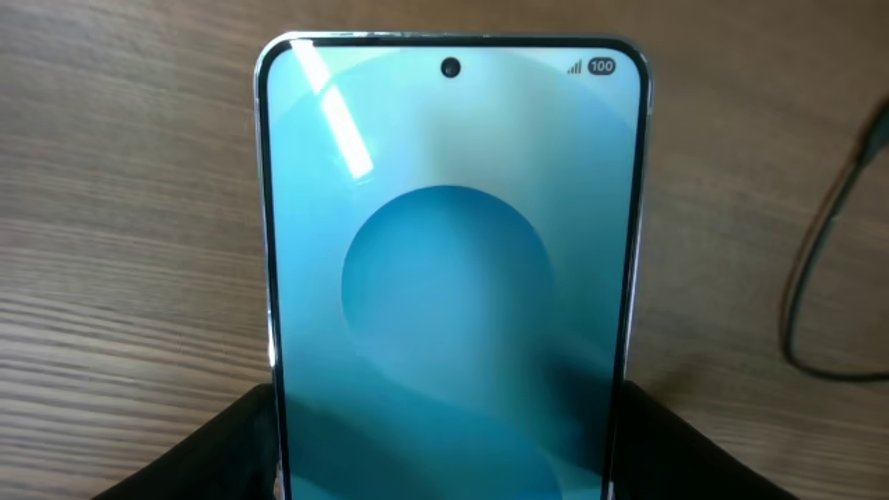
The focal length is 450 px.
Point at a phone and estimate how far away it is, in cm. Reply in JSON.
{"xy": [452, 143], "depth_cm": 7.9}
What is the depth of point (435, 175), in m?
0.08
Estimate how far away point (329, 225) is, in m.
0.08
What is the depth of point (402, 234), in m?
0.08
